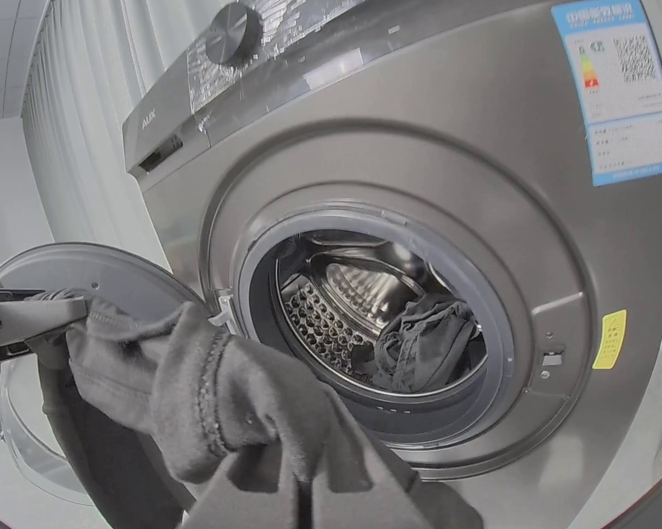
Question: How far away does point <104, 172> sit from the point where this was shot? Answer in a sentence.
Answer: The camera is separated from point <104, 172> by 1363 mm.

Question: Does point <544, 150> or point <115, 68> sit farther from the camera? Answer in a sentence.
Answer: Of point <544, 150> and point <115, 68>, the more remote from the camera is point <115, 68>.

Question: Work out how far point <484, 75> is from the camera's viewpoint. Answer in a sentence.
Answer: The range from the camera to point <484, 75> is 143 mm.

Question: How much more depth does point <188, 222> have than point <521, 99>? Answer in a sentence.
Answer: The difference in camera distance, point <188, 222> minus point <521, 99>, is 207 mm.

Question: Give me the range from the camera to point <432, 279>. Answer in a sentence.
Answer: In this image, the depth of point <432, 279> is roughly 531 mm.

